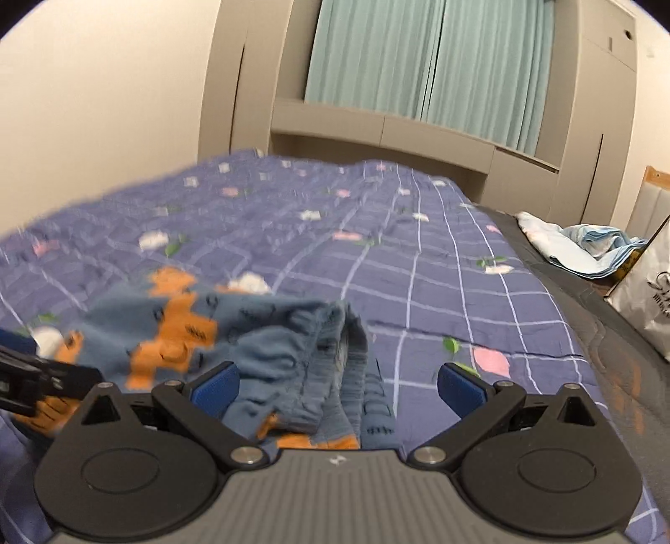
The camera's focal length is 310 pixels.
i need the depth for the point at (x=351, y=519)

0.040 meters

Seen from the camera, which is farther off, the point at (x=548, y=372) or the point at (x=143, y=167)?

The point at (x=143, y=167)

What's the distance to the point at (x=284, y=51) from the camera position?

1.504 meters

Check which of the point at (x=382, y=174) and the point at (x=441, y=276) is farther from the camera.

The point at (x=382, y=174)

